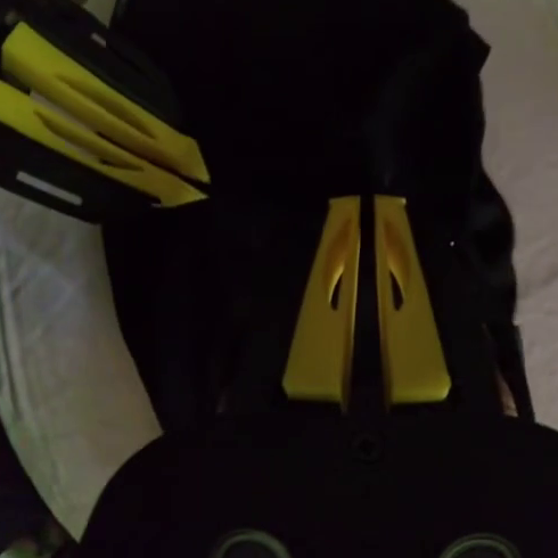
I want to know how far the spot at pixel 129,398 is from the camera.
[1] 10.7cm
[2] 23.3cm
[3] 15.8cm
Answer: 2
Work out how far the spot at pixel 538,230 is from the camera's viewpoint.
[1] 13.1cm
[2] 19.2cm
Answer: 2
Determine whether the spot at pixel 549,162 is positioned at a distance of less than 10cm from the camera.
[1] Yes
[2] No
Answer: 2
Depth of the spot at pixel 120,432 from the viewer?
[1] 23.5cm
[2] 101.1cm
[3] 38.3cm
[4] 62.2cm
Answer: 1
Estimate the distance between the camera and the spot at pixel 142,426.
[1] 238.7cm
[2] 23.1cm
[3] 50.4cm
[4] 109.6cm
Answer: 2
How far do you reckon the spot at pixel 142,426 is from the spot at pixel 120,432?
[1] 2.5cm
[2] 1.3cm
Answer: 1
